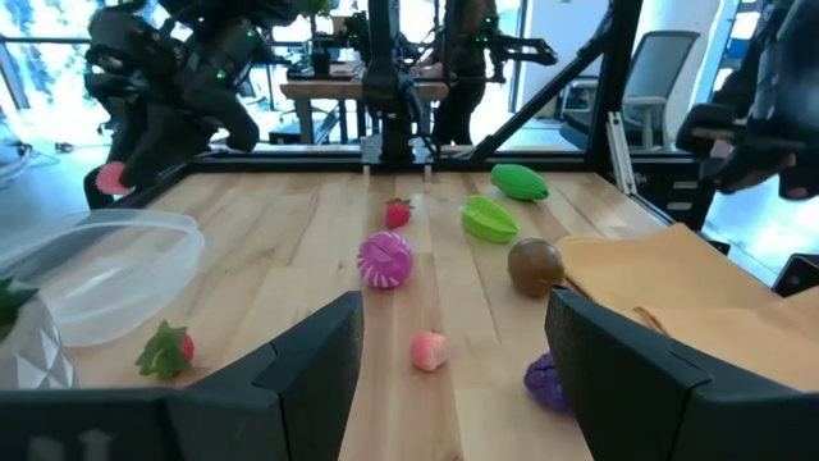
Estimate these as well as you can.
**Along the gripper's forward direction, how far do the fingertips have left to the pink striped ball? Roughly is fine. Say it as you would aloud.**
twenty-seven centimetres

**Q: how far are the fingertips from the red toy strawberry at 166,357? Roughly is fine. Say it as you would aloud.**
twenty-seven centimetres

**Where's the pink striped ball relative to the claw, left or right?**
left

